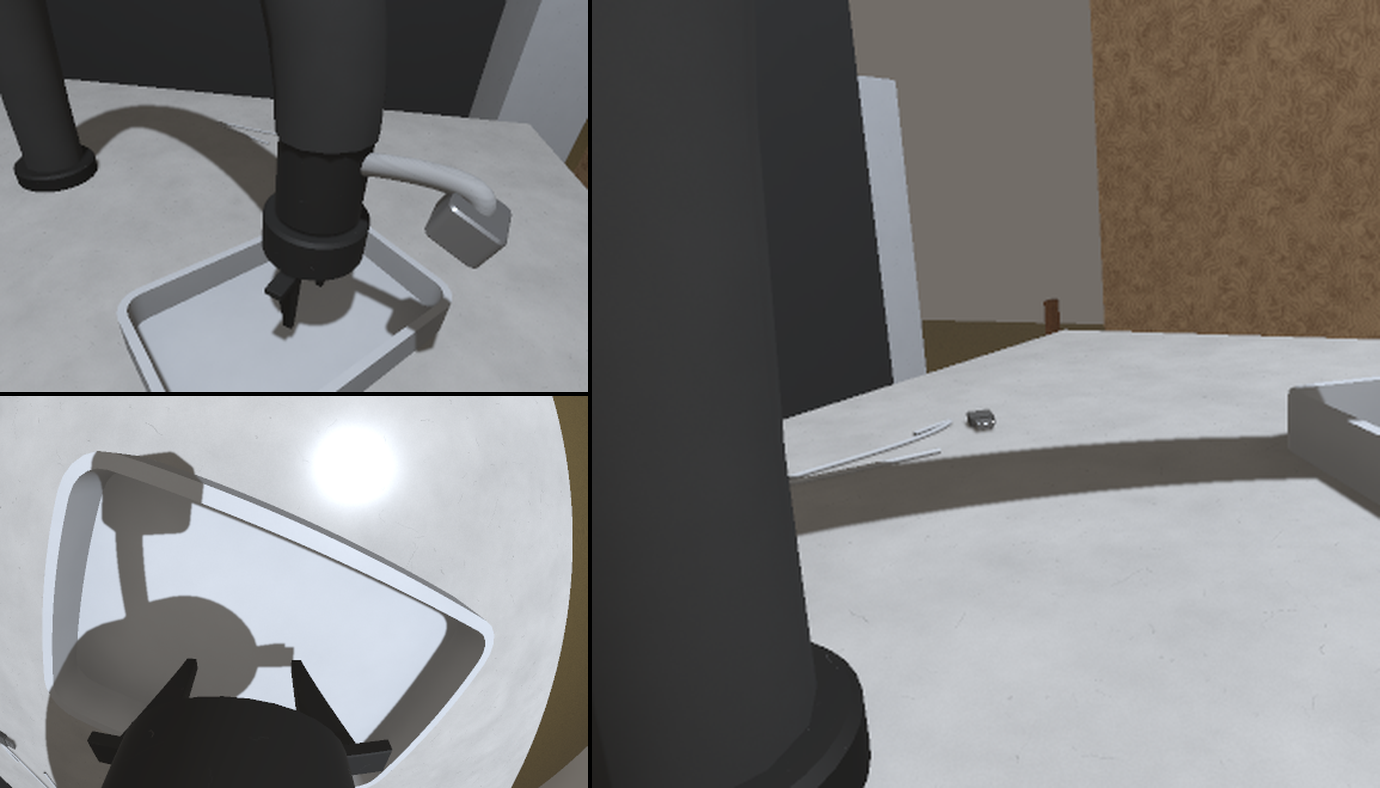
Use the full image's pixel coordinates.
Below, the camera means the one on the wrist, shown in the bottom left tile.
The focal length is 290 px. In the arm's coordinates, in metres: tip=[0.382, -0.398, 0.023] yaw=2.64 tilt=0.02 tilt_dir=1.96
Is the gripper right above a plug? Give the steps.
Plug: at (4, 739)
Going straight down, the gripper lands at: (245, 645)
Gap right in the image: about -0.282 m
Gap up in the image: about -0.145 m
Image right, in the arm's axes = (cos(yaw), sin(yaw)) = (cos(2.64), sin(2.64)) = (-0.877, 0.481)
Image up, in the arm's axes = (-sin(yaw), cos(yaw)) = (-0.481, -0.877)
Move = gap right * image right + gap up * image up = -0.282 * (-0.877, 0.481) + (-0.145) * (-0.481, -0.877) = (0.317, -0.008) m
Target = tip + move = (0.382, -0.398) + (0.317, -0.008) = (0.699, -0.406) m
Distance to move = sqrt(0.317^2 + (-0.008)^2) = 0.317 m
Lined up (within 0.02 m)? 0.317 >= 0.02, so no
